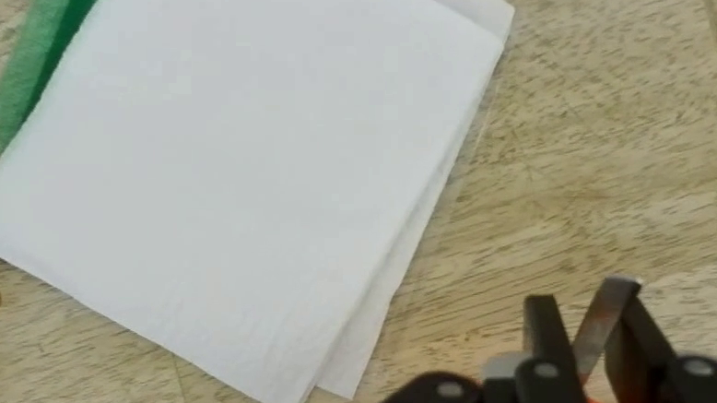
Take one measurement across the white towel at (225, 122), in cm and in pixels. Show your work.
Physical size ≈ 15.0 cm
Edge pixels: (70, 45), (425, 222)
Apparent size = √((425 - 70)² + (222 - 45)²) = 397 px
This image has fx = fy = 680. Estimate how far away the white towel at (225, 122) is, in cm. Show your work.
Distance from the camera = focal length × physical size / apparent size = 680 × 15.0 / 397 = 25.7 cm
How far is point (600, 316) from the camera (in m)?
0.164
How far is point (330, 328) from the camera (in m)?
0.253
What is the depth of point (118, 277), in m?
0.253
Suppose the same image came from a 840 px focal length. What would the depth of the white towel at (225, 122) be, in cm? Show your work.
Distance from the camera = focal length × physical size / apparent size = 840 × 15.0 / 397 = 31.7 cm
